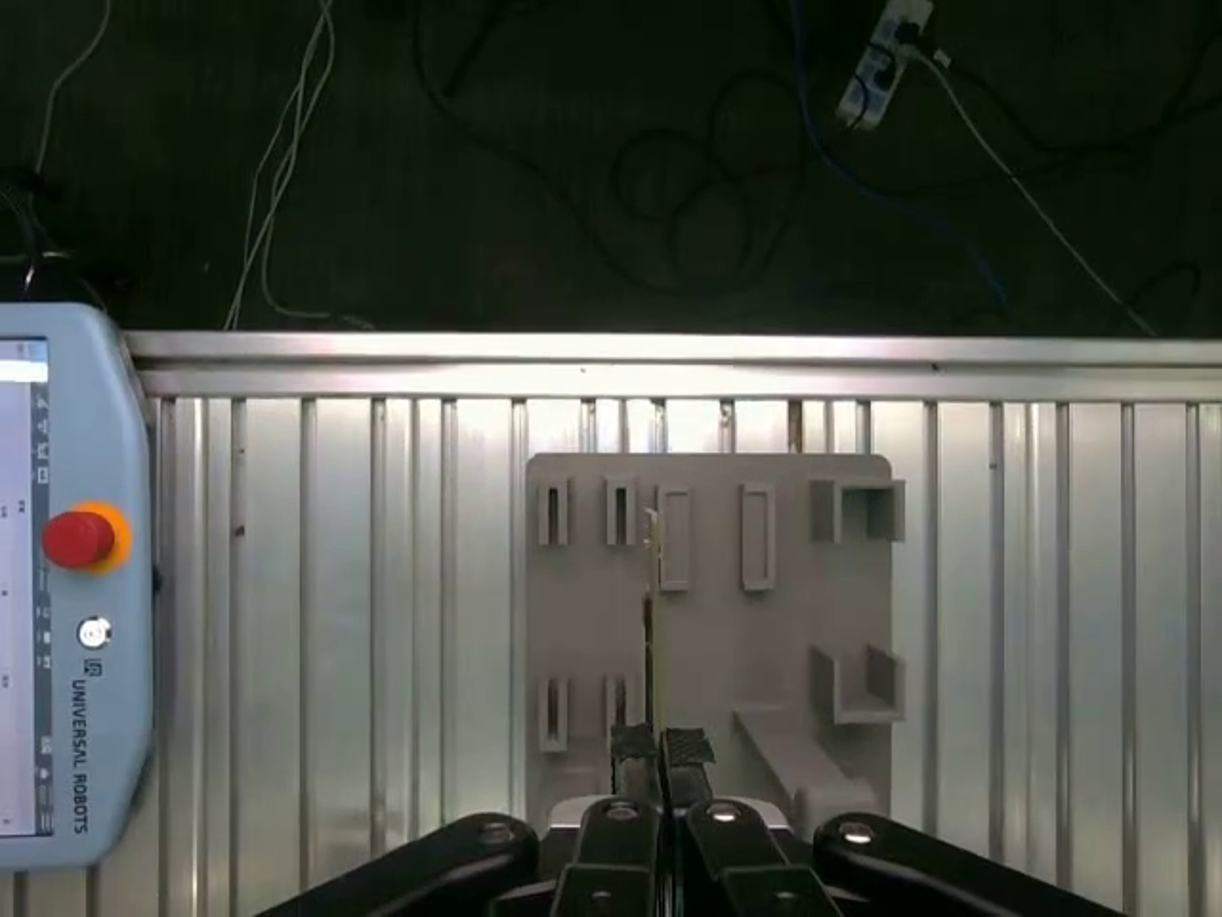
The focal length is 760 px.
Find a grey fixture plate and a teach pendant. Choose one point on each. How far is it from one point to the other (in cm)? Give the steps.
Grey fixture plate: at (764, 648), depth ~ 42.6 cm
Teach pendant: at (67, 574), depth ~ 39.0 cm
Gap across the image ~ 37.3 cm
Depth gap = 42.6 - 39.0 = 3.6 cm
Total distance = sqrt(gap across the image**2 + depth gap**2) = sqrt(37.3**2 + 3.6**2) = 37.5 cm
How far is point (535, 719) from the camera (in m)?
0.416
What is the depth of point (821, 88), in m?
1.275
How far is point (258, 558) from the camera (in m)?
0.426
